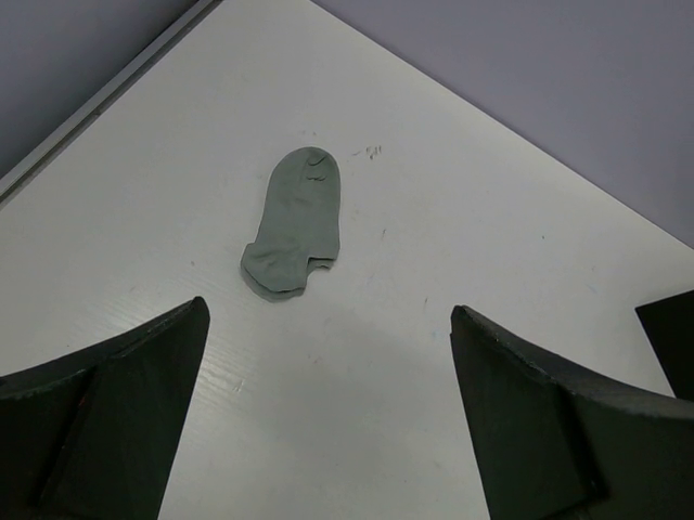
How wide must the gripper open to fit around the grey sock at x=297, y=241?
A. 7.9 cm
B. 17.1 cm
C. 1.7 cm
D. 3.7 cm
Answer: A. 7.9 cm
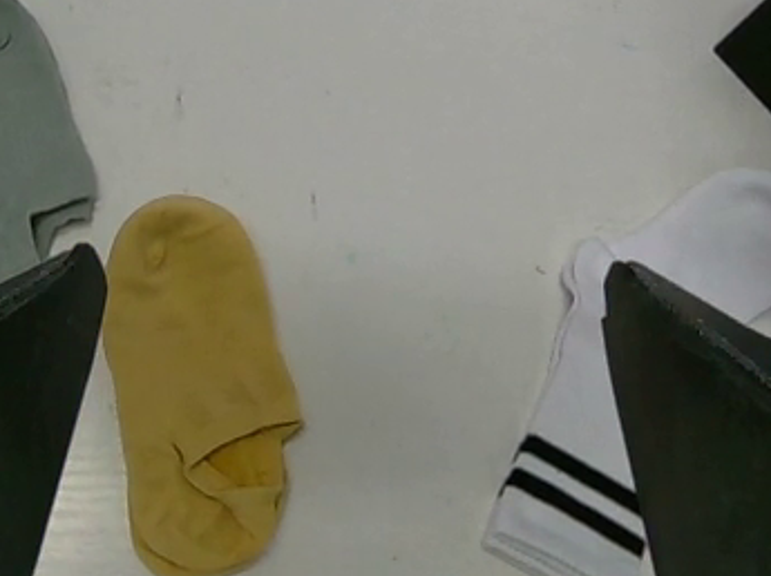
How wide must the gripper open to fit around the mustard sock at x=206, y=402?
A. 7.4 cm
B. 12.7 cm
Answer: A. 7.4 cm
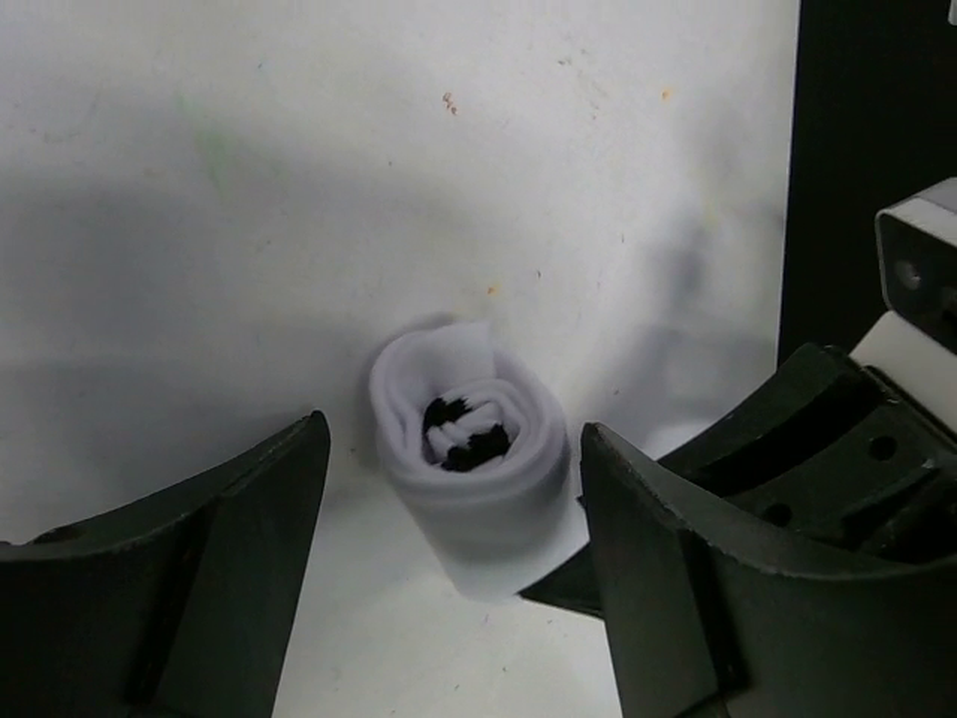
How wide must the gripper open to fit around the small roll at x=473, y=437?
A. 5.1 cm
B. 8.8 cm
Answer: A. 5.1 cm
